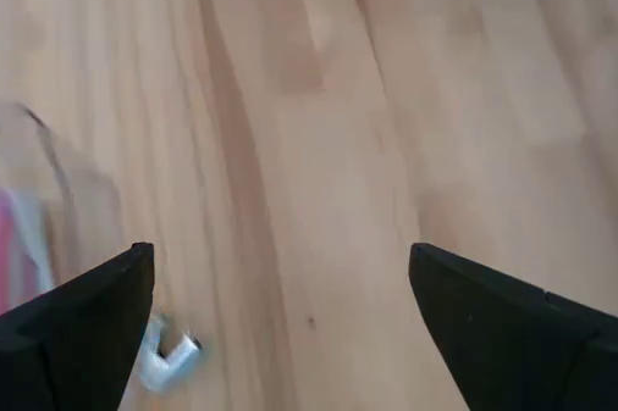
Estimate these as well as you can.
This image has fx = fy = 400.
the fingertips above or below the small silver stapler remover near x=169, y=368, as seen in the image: above
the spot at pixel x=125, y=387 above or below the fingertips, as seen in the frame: below
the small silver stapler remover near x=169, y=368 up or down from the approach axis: down
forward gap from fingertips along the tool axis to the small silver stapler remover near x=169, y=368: 0.126 metres
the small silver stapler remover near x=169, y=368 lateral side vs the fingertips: left
